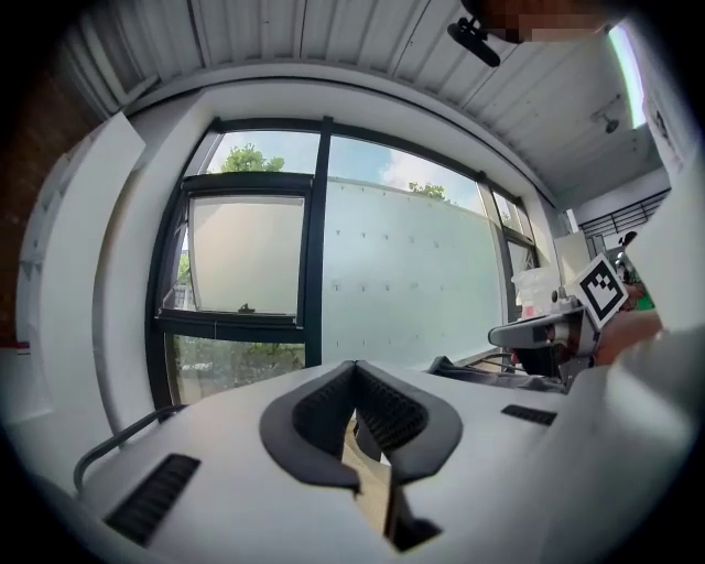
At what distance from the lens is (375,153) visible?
3.727ft

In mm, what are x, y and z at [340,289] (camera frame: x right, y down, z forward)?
(-63, 45, 901)

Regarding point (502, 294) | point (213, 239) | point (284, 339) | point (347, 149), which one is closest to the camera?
point (284, 339)

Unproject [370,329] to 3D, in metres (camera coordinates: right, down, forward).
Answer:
(0.101, 0.275, 0.904)

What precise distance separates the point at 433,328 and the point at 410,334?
18.4cm

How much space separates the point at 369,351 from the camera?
882mm

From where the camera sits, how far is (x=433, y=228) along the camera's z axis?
3.723 ft

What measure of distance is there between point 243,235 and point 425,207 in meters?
1.272

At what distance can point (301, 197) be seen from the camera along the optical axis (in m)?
0.907

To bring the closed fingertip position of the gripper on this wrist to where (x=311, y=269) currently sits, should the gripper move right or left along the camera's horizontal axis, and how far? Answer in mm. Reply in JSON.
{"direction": "left", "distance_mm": 205}

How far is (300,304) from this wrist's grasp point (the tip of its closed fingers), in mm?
690

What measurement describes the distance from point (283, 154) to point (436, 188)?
1.244 meters

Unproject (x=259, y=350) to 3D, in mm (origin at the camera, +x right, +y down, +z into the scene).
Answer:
(-492, 371, 775)

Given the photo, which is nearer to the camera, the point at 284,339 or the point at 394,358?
the point at 284,339

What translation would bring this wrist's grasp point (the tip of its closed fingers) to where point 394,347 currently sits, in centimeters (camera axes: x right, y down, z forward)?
(24.1, 33.9, 81.1)

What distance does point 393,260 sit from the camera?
1.007 metres

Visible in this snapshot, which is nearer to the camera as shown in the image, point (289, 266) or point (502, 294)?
point (289, 266)

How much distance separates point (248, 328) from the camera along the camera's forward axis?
68.0cm

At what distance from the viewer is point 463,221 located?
1.244 m

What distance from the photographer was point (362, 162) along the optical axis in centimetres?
108.7

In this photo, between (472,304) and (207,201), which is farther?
(472,304)

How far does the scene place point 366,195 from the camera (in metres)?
1.038

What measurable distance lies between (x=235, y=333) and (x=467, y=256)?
1.636 m

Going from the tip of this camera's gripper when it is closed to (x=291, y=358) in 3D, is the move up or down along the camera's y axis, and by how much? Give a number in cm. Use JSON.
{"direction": "down", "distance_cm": 35.8}

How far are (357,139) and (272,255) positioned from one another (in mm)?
1137

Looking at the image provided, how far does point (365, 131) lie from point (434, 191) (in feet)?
2.531

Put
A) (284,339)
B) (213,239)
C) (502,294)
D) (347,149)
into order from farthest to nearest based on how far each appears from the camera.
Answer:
(502,294)
(347,149)
(213,239)
(284,339)
